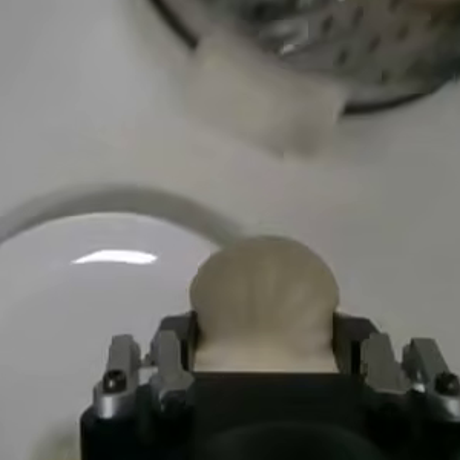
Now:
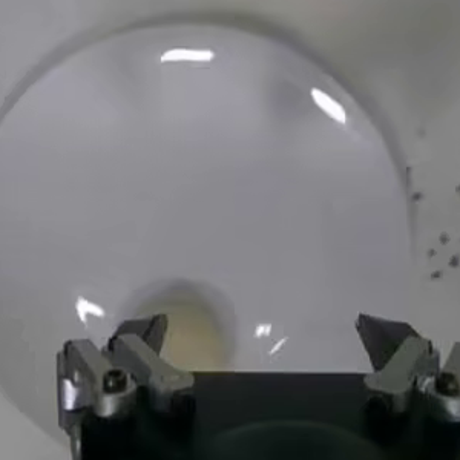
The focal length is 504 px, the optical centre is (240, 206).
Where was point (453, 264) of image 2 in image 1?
hidden
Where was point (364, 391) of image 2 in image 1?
on the gripper
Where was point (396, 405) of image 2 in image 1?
on the gripper
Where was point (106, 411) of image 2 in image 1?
on the gripper
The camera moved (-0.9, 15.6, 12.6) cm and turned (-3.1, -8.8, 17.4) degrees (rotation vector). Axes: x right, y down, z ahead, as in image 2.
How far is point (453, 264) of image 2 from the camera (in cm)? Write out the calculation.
In image 1: hidden, so can't triangulate
Estimated depth ≈ 36.9 cm
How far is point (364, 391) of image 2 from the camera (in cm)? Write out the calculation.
In image 1: it moves with the camera, so can't triangulate
Estimated depth ≈ 15.3 cm
